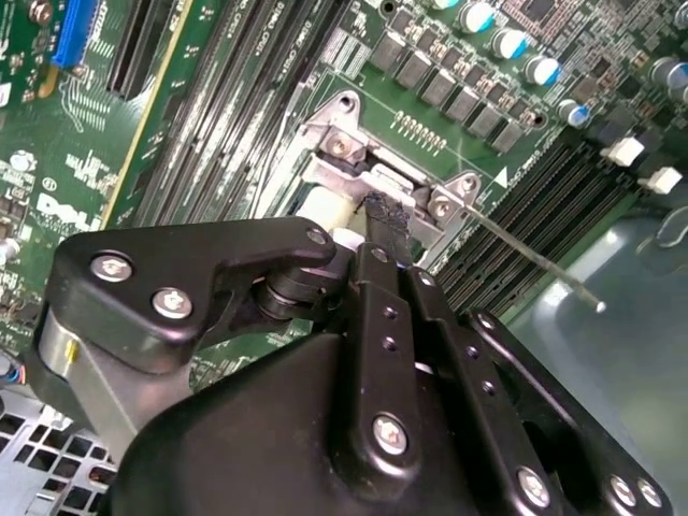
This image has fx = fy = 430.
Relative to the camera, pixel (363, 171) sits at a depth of 6.2 inches.
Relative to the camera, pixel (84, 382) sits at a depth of 2.7 inches.
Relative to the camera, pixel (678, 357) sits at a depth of 5.3 inches.
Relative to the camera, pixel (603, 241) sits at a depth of 7.0 inches.
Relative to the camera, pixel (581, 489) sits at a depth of 3.2 inches.
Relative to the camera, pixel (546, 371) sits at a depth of 4.3 inches.
